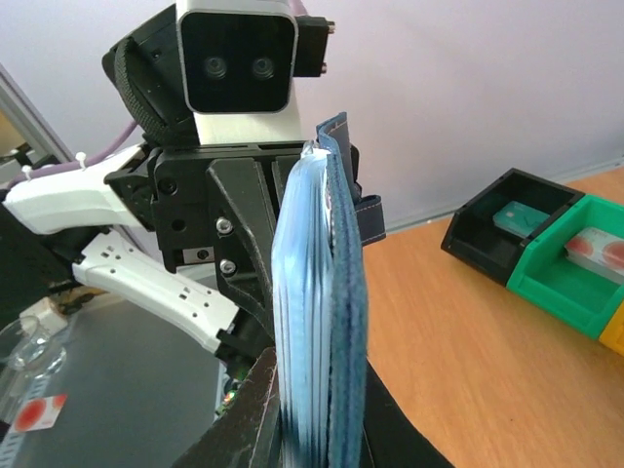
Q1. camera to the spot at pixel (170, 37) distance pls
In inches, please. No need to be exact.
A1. 8 inches

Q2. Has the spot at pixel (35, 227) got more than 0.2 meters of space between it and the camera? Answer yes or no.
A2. Yes

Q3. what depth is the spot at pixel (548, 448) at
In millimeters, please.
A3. 412 millimeters

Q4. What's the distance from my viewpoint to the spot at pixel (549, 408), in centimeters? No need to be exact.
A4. 44 centimeters

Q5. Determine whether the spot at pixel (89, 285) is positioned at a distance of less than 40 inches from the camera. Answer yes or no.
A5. Yes

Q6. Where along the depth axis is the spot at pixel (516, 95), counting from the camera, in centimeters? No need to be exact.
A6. 65 centimeters

